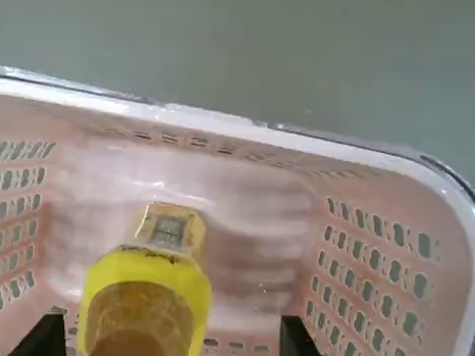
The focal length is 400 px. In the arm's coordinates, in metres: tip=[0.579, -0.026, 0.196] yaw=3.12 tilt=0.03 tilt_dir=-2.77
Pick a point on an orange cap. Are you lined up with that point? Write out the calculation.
Orange cap: at (135, 338)
Where the gripper would land: (174, 319)
Error right in the image ≈ -0.014 m
Error up in the image ≈ 0.001 m
Image right, in the arm's axes = (cos(yaw), sin(yaw)) = (cos(3.12), sin(3.12)) = (-1.000, 0.022)
Image up, in the arm's axes = (-sin(yaw), cos(yaw)) = (-0.022, -1.000)
Move = error right × image right + error up × image up = -0.014 × (-1.000, 0.022) + 0.001 × (-0.022, -1.000) = (0.014, -0.001) m
Target = tip + move = (0.579, -0.026) + (0.014, -0.001) = (0.593, -0.027) m
Length of the move = √(0.014² + (-0.001)²) = 0.014 m
Lined up (within 0.02 m)? 0.014 < 0.02, so yes
